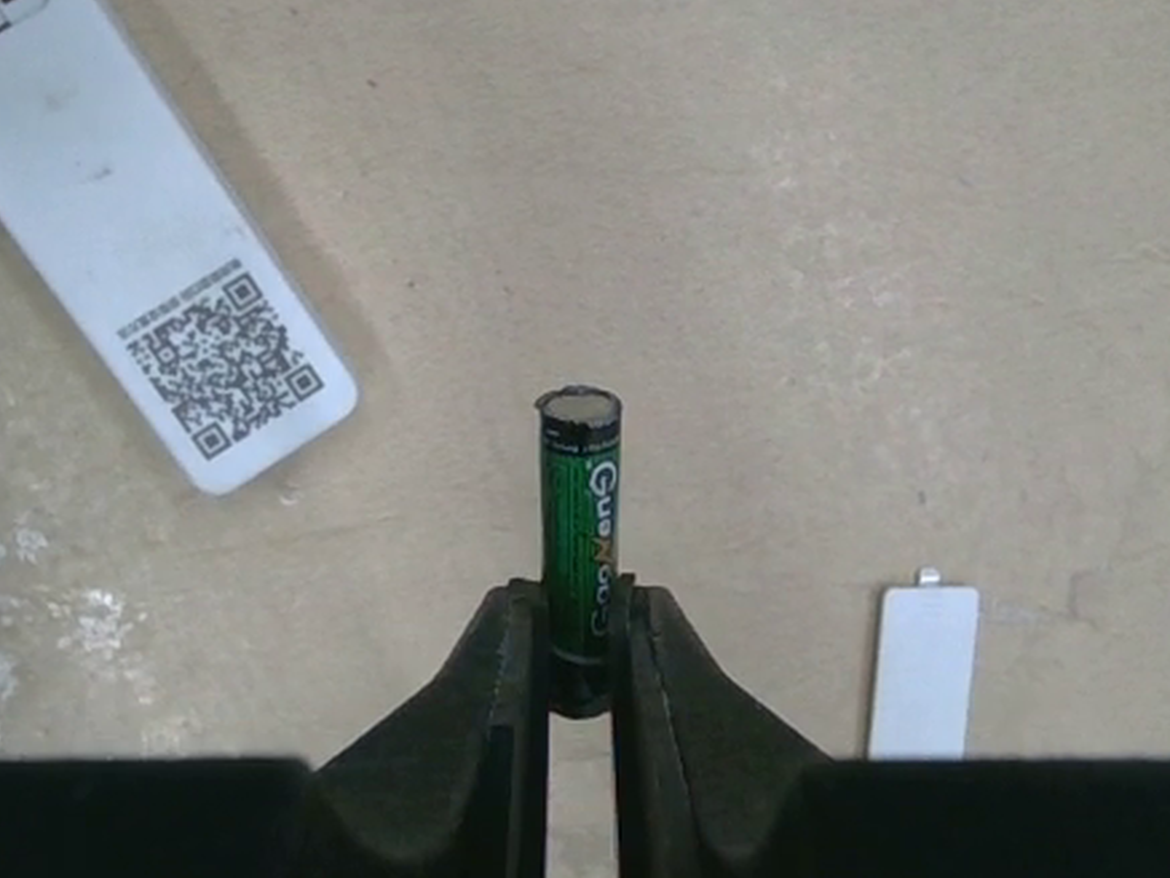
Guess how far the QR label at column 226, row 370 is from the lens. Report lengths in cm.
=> Approx. 21 cm
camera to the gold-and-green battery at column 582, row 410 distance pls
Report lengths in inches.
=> Approx. 5 in
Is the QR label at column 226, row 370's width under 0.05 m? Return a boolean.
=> True
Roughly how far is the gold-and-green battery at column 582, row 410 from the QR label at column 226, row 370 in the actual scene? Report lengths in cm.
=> Approx. 10 cm
